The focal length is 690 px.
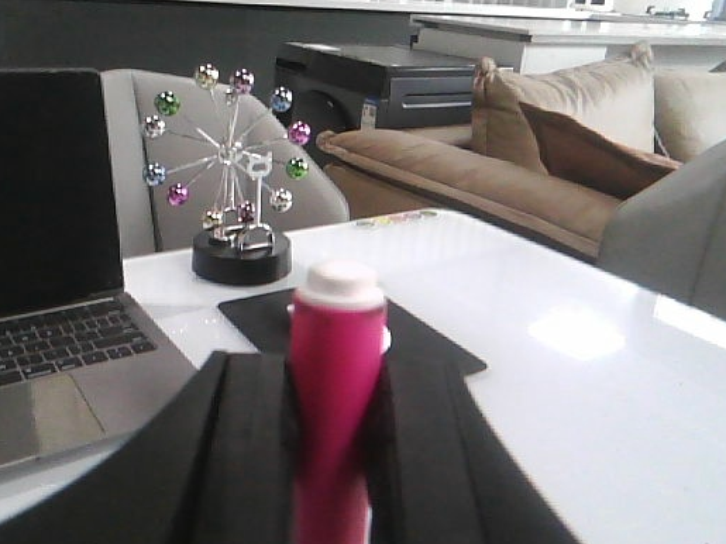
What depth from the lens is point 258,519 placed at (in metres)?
0.078

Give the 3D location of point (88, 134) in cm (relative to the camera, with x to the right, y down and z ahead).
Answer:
(-23.9, -12.0, 59.2)

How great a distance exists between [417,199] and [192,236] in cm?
75.2

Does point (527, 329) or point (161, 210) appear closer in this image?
point (527, 329)

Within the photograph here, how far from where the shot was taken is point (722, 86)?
255.7 centimetres

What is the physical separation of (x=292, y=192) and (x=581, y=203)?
2.115 ft

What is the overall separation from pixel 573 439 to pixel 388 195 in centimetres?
117.6

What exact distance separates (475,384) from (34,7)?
304.6 cm

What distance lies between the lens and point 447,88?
2073mm

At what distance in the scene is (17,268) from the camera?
584 mm

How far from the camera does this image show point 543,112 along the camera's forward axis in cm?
152.2

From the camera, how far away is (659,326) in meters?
0.701

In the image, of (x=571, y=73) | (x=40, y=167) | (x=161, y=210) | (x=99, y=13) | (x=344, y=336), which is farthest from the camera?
(x=99, y=13)

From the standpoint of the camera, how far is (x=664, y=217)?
98.8 centimetres

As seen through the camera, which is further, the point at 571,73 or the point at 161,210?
the point at 571,73

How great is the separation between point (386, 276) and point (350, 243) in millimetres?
104

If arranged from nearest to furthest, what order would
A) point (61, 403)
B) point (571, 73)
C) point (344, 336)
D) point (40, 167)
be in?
1. point (344, 336)
2. point (61, 403)
3. point (40, 167)
4. point (571, 73)

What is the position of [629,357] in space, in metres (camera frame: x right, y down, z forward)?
(0.239, 0.076, 0.638)

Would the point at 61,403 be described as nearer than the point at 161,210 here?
Yes

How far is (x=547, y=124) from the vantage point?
1519mm

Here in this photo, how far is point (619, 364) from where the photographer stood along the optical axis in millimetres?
626

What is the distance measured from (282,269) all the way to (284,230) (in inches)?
8.66

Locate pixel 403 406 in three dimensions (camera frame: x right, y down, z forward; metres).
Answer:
(0.006, 0.019, 0.100)
